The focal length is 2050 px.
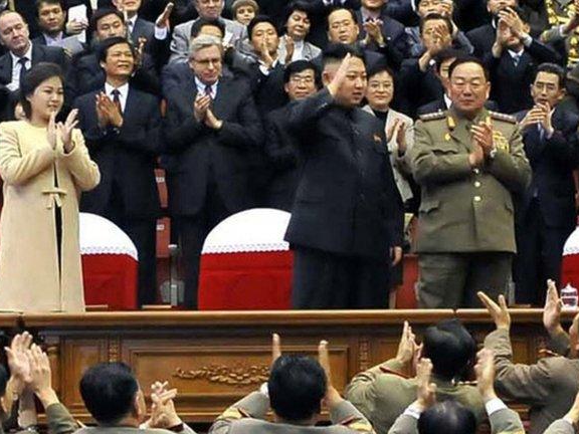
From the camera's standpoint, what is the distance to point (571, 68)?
1350cm

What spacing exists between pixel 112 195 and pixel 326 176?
8.28ft

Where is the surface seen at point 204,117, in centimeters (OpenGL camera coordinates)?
(-50, 59, -1220)

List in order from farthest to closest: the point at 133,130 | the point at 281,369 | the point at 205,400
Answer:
the point at 133,130, the point at 205,400, the point at 281,369

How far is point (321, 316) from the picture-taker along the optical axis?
9425 millimetres

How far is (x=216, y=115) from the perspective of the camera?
12.4 metres

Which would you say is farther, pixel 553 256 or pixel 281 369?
pixel 553 256

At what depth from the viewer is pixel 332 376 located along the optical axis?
9418 millimetres

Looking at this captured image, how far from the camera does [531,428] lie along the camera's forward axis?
322 inches

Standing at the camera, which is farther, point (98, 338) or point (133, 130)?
point (133, 130)

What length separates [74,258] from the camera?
33.4ft

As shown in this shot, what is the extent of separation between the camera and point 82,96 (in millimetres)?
12523

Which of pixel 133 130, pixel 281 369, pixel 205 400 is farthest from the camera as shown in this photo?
pixel 133 130

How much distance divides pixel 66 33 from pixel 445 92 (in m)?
2.77

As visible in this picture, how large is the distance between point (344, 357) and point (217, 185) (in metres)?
3.10

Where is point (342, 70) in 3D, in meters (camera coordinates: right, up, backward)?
(0.26, 0.71, -9.94)

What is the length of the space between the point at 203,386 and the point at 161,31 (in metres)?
4.98

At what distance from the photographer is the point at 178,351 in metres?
9.44

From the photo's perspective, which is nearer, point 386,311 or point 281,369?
point 281,369

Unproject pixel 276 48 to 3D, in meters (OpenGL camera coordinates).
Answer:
(-0.08, 1.12, -13.64)

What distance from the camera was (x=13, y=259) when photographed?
10.1 m

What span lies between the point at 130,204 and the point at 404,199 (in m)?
1.66

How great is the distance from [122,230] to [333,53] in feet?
7.60
